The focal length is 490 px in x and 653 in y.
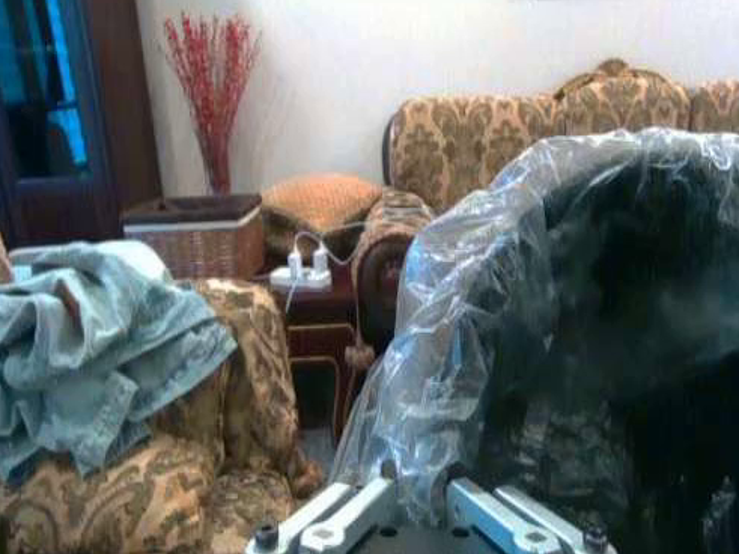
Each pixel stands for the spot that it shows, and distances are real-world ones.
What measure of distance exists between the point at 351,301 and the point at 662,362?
1.473 meters

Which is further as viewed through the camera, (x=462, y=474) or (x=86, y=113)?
(x=86, y=113)

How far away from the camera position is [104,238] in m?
2.117

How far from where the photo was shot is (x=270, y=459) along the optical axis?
1029 mm

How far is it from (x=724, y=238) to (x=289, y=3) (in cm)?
237.2

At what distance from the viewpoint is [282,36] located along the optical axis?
233.7 centimetres

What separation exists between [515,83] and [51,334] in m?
2.095

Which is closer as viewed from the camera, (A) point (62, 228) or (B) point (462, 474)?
(B) point (462, 474)

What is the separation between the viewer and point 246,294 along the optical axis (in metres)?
1.136

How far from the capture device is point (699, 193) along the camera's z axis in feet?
0.589

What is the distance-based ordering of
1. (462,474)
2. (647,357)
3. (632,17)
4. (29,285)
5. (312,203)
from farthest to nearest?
(632,17) → (312,203) → (29,285) → (647,357) → (462,474)

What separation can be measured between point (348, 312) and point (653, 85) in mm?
1520

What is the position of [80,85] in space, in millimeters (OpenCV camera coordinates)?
(-1158, -574, 2023)

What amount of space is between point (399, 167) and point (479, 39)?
64.6 centimetres

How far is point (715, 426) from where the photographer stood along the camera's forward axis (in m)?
0.222

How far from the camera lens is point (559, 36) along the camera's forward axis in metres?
2.300

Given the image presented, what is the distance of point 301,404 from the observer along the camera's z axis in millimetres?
1784

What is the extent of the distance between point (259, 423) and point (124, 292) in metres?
0.325

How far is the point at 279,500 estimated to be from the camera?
3.039 ft

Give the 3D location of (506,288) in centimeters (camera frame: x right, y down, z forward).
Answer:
(4.7, 0.3, 16.7)

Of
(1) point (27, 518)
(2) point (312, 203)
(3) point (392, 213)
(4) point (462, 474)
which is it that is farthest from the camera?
(2) point (312, 203)

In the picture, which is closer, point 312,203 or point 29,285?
point 29,285

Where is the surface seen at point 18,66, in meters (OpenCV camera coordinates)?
(-1.407, -0.629, 2.036)
